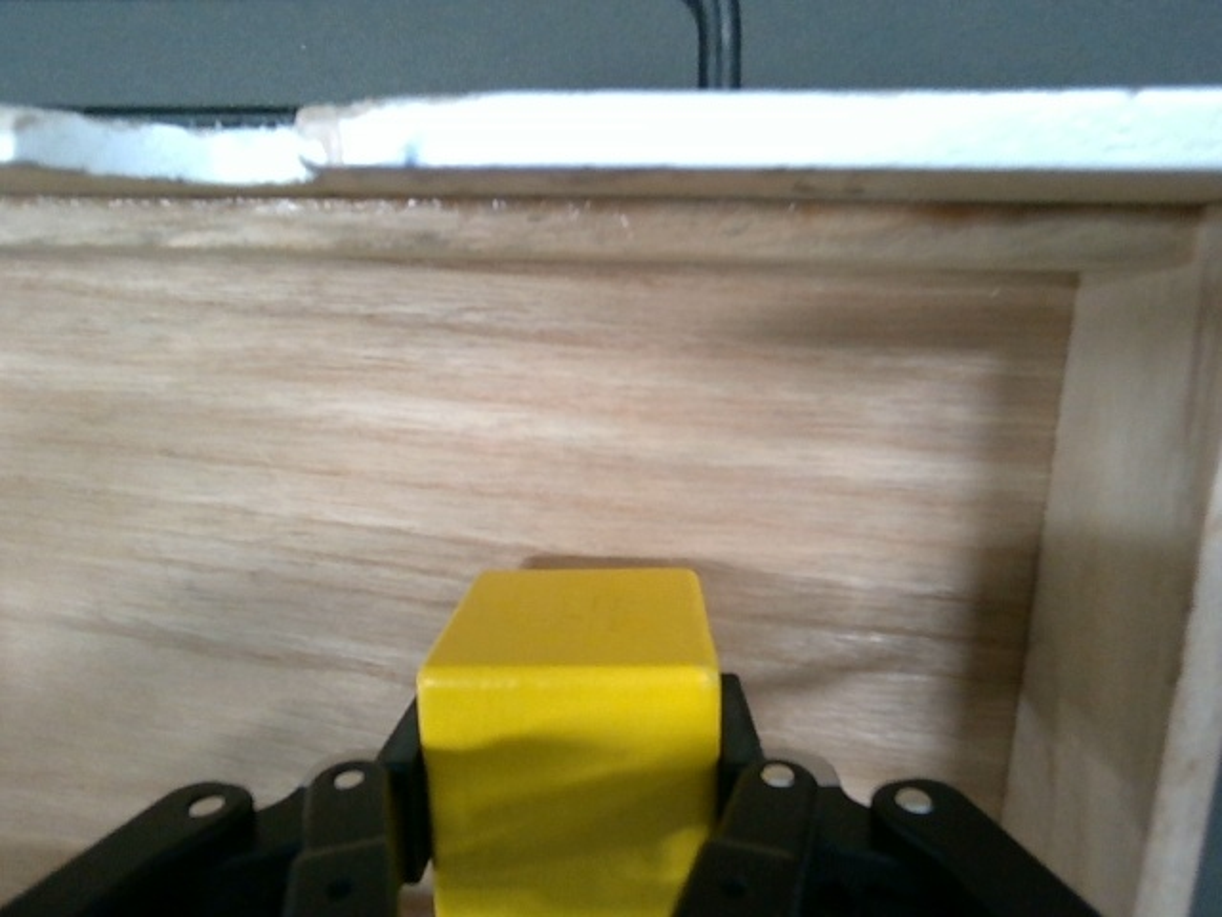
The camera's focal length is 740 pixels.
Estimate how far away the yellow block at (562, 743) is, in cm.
11.8
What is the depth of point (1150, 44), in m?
0.229
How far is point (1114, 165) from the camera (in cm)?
8.7
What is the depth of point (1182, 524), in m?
0.120
